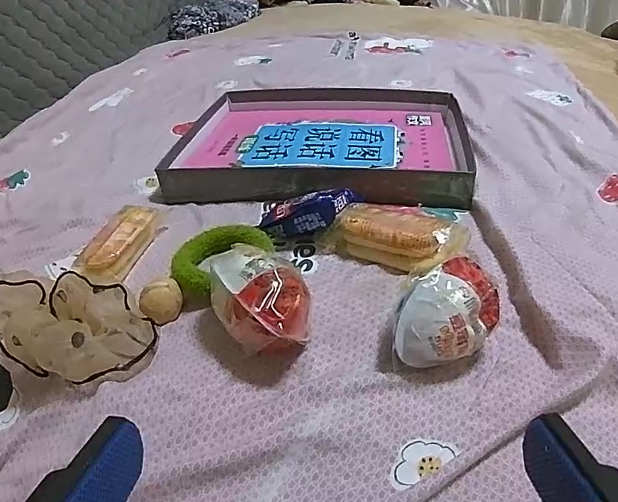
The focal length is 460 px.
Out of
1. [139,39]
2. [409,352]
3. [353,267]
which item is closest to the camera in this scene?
[409,352]

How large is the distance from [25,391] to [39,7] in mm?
926

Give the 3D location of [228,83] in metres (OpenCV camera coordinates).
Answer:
(-0.132, -0.272, 0.702)

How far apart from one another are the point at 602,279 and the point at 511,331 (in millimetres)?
98

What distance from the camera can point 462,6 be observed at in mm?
2186

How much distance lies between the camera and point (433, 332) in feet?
0.713

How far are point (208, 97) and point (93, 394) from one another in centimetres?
53.1

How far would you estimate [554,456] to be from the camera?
8.4 cm

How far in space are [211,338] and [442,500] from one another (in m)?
0.162

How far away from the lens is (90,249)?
1.082 ft

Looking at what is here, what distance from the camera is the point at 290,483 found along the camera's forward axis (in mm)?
190

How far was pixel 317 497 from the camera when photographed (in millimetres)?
185

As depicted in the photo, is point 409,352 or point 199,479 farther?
point 409,352

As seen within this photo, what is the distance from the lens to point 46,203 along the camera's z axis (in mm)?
441

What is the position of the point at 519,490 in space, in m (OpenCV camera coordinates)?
(0.098, 0.111, 0.176)

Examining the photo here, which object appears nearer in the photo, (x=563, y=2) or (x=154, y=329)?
(x=154, y=329)

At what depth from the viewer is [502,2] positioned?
86.79 inches

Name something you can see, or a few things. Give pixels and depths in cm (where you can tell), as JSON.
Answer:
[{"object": "beige scrunchie", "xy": [72, 332], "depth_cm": 22.5}, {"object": "green hair ring", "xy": [206, 248]}, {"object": "dark shallow box", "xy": [240, 185], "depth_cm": 42.1}, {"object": "egg toys", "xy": [266, 306], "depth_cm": 23.2}]
